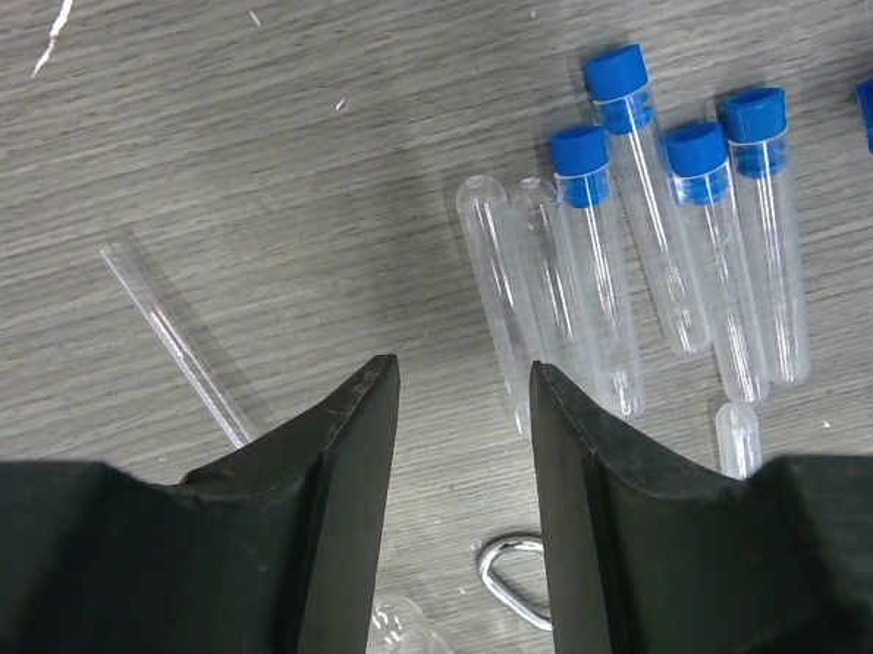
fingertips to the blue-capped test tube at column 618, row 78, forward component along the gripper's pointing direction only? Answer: 3.7 centimetres.
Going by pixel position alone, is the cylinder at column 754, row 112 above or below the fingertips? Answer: Above.
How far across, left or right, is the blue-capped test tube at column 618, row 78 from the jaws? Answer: 3.5 centimetres to the right.
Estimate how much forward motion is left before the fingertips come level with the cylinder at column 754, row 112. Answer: 3.4 centimetres.
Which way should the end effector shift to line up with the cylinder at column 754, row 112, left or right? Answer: Right.
